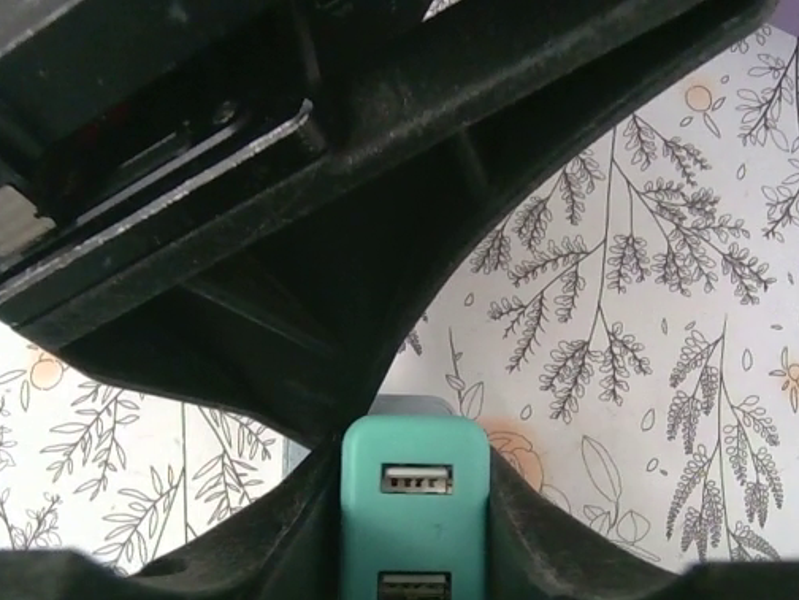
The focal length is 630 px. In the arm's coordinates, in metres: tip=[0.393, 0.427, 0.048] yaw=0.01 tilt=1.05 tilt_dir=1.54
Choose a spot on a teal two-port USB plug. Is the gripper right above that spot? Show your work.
Teal two-port USB plug: pixel (414, 534)
Where the gripper would land: (409, 455)
Gap right in the image ≈ -0.001 m
Gap up in the image ≈ -0.016 m
Image right, in the arm's axes = (cos(yaw), sin(yaw)) = (cos(0.01), sin(0.01)) = (1.000, 0.010)
Image up, in the arm's axes = (-sin(yaw), cos(yaw)) = (-0.010, 1.000)
Move = gap right × image right + gap up × image up = -0.001 × (1.000, 0.010) + (-0.016) × (-0.010, 1.000) = (-0.001, -0.016) m
Goal = tip + move = (0.393, 0.427) + (-0.001, -0.016) = (0.392, 0.411) m
Distance to move = √((-0.001)² + (-0.016)²) = 0.016 m
Lined up (within 0.02 m)? 0.016 < 0.02, so yes
